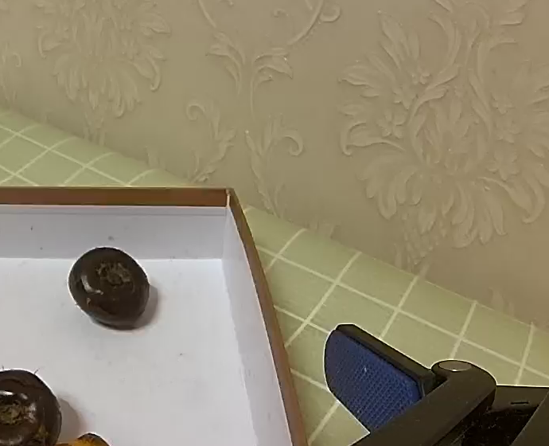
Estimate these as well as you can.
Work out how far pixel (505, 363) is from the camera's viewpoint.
Roughly 29 cm.
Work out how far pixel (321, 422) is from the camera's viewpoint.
Roughly 25 cm.
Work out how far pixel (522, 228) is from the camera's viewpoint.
Roughly 33 cm.
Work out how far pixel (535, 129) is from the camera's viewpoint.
Roughly 30 cm.
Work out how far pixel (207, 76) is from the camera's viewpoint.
Roughly 39 cm.
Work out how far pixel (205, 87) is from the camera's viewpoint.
Roughly 39 cm.
